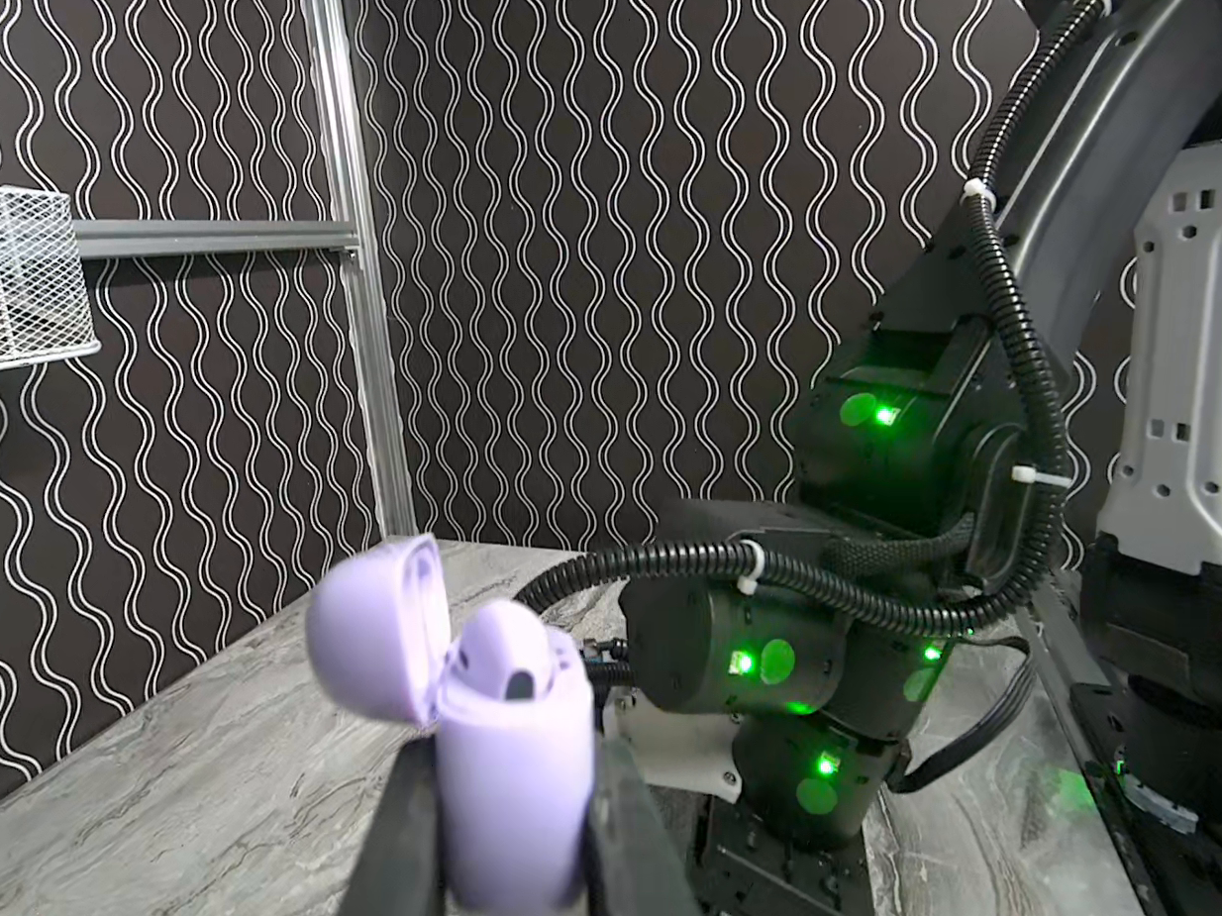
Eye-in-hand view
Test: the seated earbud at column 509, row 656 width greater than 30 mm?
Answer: no
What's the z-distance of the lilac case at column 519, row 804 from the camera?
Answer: 78 mm
